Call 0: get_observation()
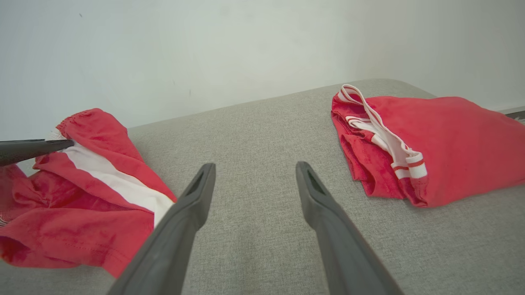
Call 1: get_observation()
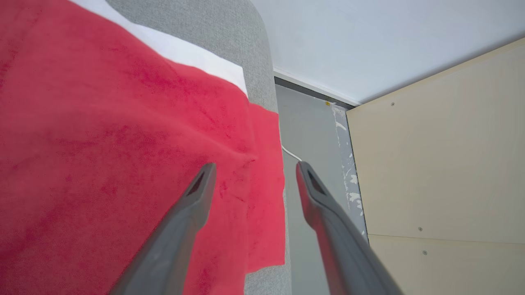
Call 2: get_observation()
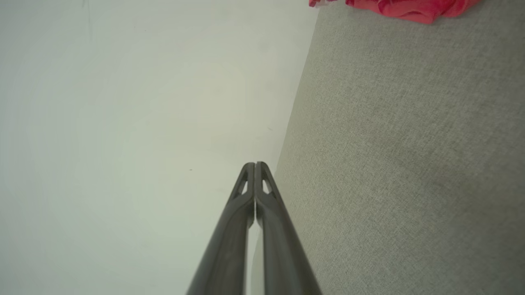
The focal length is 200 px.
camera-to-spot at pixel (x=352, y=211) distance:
21.0 centimetres
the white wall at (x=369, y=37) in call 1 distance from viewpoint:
55.6 centimetres
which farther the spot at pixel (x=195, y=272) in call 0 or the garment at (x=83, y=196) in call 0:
the garment at (x=83, y=196) in call 0
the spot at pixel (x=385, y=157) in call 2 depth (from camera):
17.8 centimetres
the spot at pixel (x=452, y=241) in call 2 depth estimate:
12.3 centimetres
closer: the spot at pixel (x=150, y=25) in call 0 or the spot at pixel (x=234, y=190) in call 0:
the spot at pixel (x=234, y=190) in call 0
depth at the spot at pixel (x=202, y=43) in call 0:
51.6 centimetres
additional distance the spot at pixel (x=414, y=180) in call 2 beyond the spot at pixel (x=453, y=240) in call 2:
3.0 centimetres
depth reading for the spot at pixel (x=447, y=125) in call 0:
20.6 centimetres
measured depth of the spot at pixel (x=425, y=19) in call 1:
49.6 centimetres
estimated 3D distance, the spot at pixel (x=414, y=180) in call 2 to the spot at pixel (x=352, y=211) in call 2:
7.3 centimetres
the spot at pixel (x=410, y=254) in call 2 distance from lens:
14.7 centimetres
